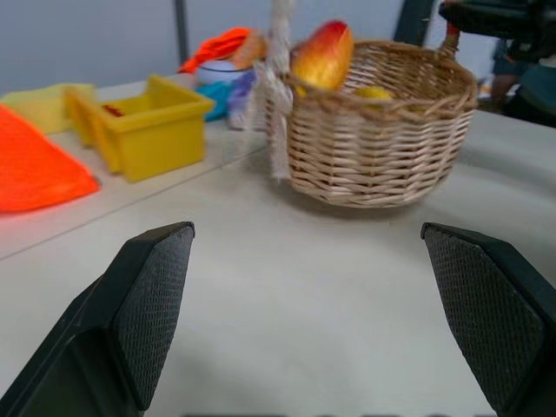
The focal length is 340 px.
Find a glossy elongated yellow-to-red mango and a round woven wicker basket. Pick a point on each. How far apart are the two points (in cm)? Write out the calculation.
Glossy elongated yellow-to-red mango: pixel (321, 62), depth ≈ 30.4 cm
Round woven wicker basket: pixel (361, 152), depth ≈ 26.9 cm
Offset across the image ≈ 9.1 cm
Depth offset = 30.4 - 26.9 = 3.5 cm
Straight-line distance = √(offset across the image² + depth offset²) = √(9.1² + 3.5²) = 9.7 cm
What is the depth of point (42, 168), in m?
0.332
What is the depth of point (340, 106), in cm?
25.2
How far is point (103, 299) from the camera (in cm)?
6.1
